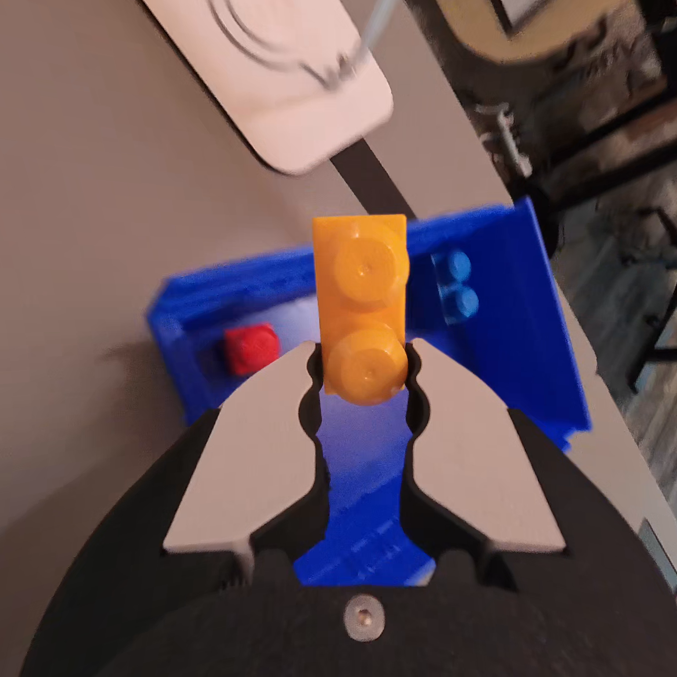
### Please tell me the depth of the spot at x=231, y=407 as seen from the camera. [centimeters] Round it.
9 centimeters

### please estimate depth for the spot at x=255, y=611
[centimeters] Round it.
5 centimeters

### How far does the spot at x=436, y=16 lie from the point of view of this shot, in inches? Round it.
57 inches

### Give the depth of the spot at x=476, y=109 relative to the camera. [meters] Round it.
1.48 meters

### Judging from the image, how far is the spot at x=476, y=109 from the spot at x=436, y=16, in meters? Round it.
0.35 meters

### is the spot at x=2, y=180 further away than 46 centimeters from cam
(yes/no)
No

